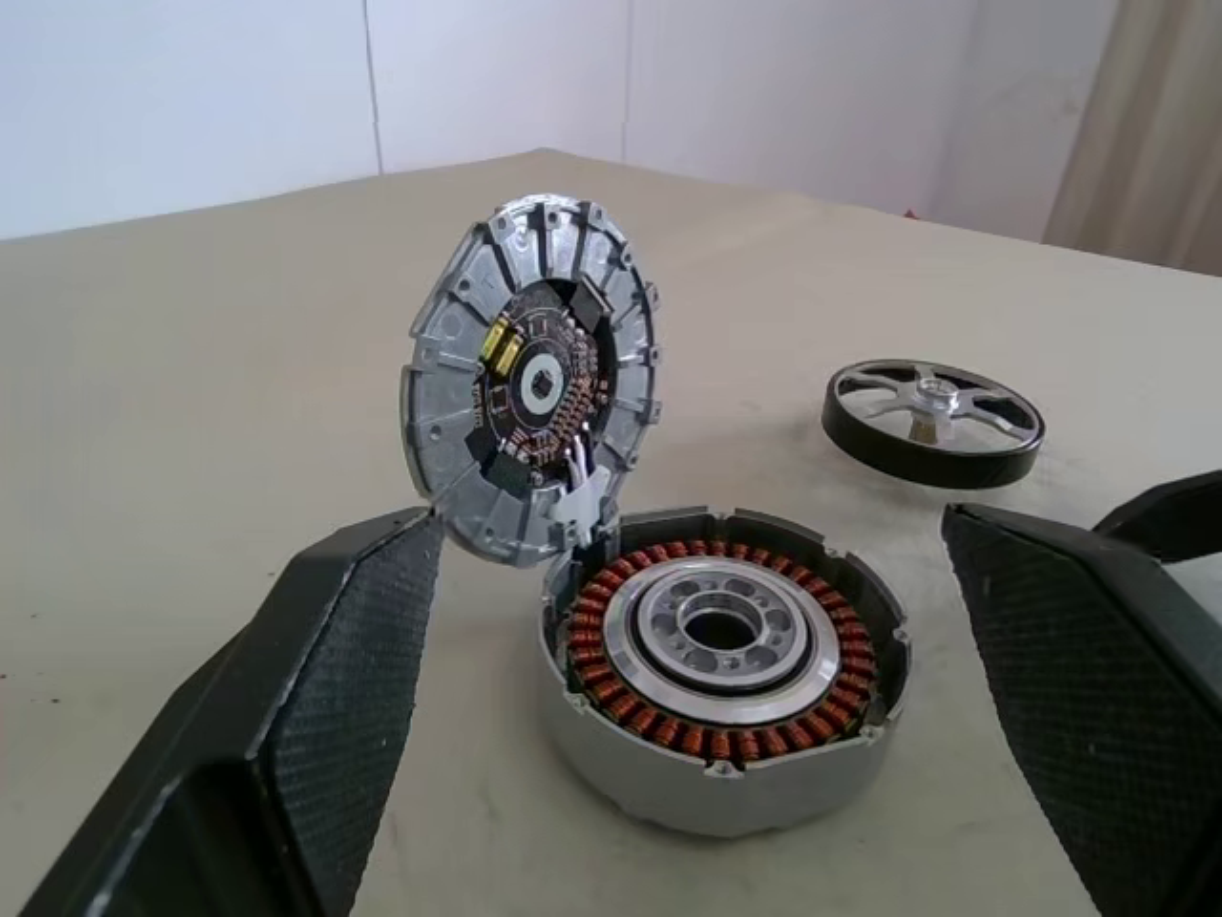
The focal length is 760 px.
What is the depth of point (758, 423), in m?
0.331
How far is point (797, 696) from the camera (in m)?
0.171
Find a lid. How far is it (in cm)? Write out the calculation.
Pixel: (527, 409)
Edges: (530, 197), (530, 564)
Span in pixels = 564 − 197 = 367 px
Physical span ≈ 8.7 cm
Depth = focal length × physical span / span in pixels = 760 × 8.7 / 367 = 18.0 cm
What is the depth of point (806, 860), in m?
0.161
